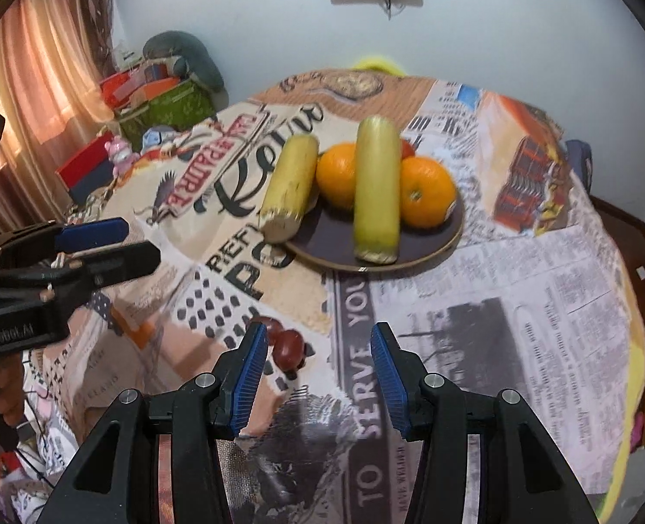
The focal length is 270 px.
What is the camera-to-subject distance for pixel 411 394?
0.237ft

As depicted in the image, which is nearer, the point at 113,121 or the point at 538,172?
the point at 538,172

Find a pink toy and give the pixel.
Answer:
(119, 151)

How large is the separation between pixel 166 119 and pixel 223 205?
1268 millimetres

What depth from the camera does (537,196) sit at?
0.804 ft

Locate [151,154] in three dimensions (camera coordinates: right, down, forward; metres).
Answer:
(-0.275, -0.175, 0.343)

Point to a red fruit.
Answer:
(406, 150)

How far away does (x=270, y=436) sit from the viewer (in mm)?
134

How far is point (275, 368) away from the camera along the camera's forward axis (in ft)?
0.547

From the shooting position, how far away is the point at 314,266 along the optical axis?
0.223 meters

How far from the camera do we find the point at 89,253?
0.088 metres

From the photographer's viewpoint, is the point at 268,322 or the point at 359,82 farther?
the point at 359,82

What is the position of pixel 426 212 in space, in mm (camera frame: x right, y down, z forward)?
(84, -40, 203)

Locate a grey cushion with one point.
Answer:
(186, 47)

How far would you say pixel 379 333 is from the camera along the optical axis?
107mm

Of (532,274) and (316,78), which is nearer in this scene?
(532,274)

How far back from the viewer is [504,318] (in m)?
0.173

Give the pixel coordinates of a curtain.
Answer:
[35, 86]

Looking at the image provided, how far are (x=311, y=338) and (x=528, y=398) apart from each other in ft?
0.552

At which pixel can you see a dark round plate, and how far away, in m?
[451,233], 0.208 m

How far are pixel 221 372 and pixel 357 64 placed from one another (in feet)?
4.495

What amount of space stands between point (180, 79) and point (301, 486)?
5.632 feet
